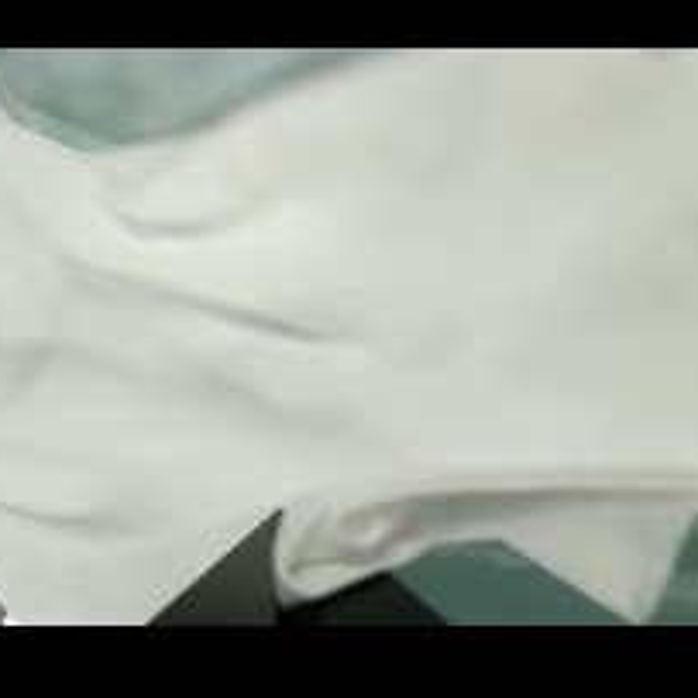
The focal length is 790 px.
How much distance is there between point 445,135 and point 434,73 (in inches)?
0.97

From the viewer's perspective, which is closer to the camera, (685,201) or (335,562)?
(335,562)

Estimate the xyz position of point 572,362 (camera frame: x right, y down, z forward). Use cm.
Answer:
(8.3, 0.5, 30.1)

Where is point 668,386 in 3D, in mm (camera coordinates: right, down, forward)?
(109, 13, 281)

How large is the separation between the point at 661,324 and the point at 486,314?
0.066 metres

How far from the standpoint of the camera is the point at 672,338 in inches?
10.95

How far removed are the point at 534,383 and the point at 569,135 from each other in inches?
3.59

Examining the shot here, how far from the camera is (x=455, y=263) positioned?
1.071 feet

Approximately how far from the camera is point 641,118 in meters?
0.275

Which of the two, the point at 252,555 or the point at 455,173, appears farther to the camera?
the point at 455,173

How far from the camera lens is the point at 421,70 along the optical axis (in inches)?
12.83

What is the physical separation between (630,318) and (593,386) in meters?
0.029

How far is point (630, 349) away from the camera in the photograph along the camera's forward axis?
28.8cm

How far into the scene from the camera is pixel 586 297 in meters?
0.294

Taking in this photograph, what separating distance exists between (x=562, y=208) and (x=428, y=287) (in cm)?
6.3

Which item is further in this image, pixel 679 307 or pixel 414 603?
pixel 679 307

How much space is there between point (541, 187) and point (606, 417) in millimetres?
88

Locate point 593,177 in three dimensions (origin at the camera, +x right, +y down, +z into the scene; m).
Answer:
(0.086, -0.060, 0.289)

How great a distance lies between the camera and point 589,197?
29.0 centimetres

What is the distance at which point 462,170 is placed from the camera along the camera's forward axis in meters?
0.320

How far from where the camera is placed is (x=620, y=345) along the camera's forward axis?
0.951 ft
